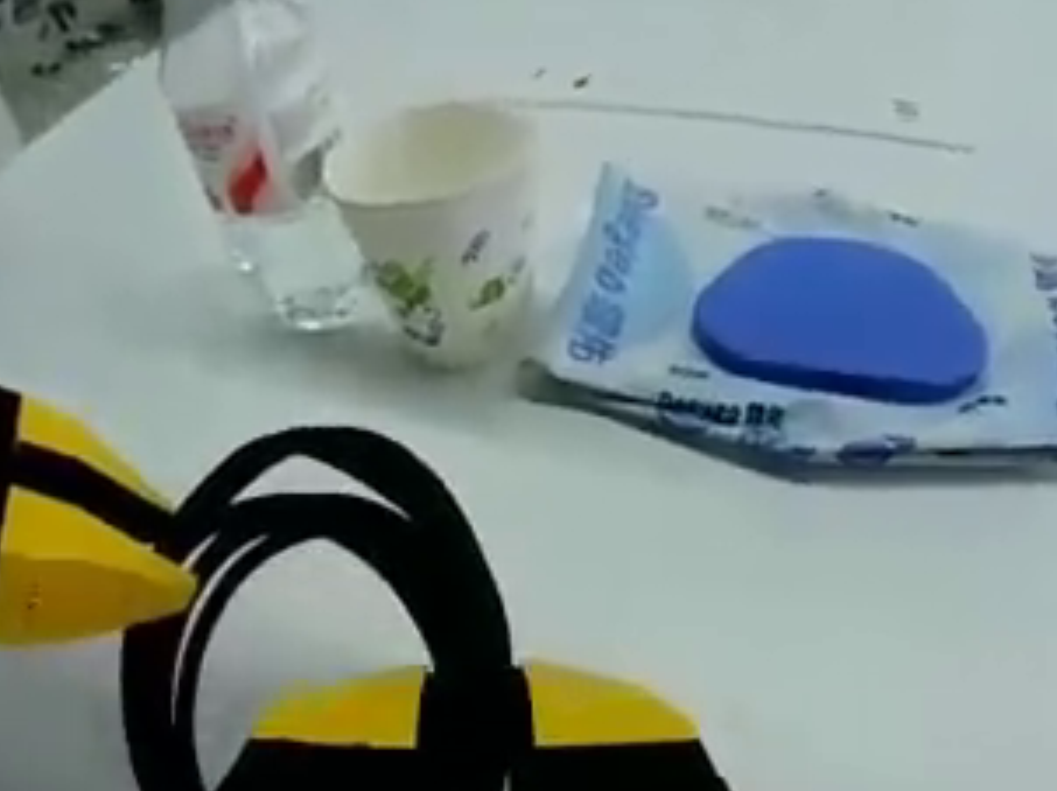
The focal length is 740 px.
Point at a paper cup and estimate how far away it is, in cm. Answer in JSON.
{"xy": [439, 222], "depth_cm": 22.7}
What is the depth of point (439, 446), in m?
0.254
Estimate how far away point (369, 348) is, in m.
0.298
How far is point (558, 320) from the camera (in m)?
0.259
